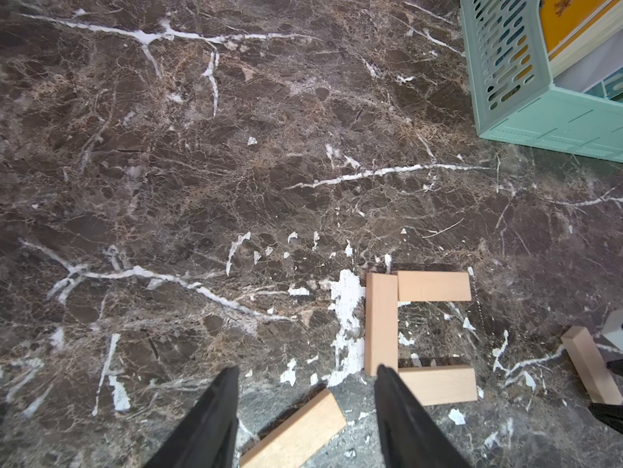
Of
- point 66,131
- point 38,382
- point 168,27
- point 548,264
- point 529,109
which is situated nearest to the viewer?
point 38,382

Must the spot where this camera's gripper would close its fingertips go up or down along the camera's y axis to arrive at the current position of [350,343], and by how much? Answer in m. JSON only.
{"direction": "down", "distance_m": 0.050}

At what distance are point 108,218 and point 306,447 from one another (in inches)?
9.64

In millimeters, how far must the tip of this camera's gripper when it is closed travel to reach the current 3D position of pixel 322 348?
161

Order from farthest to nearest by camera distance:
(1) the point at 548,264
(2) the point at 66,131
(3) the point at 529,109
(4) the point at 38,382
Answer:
(1) the point at 548,264, (3) the point at 529,109, (2) the point at 66,131, (4) the point at 38,382

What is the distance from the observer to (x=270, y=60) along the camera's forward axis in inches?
11.35

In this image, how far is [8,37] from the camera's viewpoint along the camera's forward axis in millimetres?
224

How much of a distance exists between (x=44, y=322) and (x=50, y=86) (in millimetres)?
189

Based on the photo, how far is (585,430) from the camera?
0.31 meters

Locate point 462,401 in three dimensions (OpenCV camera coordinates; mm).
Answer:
(158, 164, 276)

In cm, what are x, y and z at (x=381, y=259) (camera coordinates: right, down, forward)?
(7.4, 2.6, 28.0)

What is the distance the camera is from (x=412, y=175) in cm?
31.1

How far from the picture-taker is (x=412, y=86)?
335 mm

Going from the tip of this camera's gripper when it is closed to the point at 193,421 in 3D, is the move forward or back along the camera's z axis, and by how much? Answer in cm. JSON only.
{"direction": "back", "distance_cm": 2.9}

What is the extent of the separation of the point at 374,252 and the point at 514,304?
0.622ft

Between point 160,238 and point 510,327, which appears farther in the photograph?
point 510,327

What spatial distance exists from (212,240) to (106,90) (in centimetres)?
16.2

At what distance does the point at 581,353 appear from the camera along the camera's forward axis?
1.032ft

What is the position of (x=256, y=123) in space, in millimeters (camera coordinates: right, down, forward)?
(-57, -107, 270)

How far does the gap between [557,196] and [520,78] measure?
171 millimetres

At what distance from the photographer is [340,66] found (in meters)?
0.31

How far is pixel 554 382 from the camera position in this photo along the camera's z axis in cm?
31.1

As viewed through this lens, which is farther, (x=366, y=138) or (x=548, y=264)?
(x=548, y=264)

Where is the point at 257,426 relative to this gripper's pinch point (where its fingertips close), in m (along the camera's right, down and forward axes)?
(-0.044, 0.103, 0.127)

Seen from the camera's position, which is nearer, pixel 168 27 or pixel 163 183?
pixel 163 183

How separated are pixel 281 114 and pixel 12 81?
231 millimetres

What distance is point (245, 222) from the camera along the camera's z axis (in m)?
0.25
